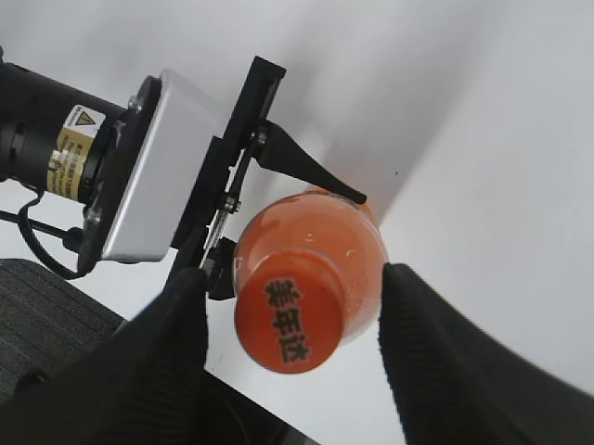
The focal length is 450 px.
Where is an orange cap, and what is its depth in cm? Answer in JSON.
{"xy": [290, 311], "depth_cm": 12.0}
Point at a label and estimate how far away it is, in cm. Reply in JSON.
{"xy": [83, 122], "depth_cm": 22.8}
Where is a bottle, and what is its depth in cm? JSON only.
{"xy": [308, 263], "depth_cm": 12.5}
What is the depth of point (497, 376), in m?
0.071
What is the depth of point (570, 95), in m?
0.317
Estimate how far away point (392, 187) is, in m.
0.343
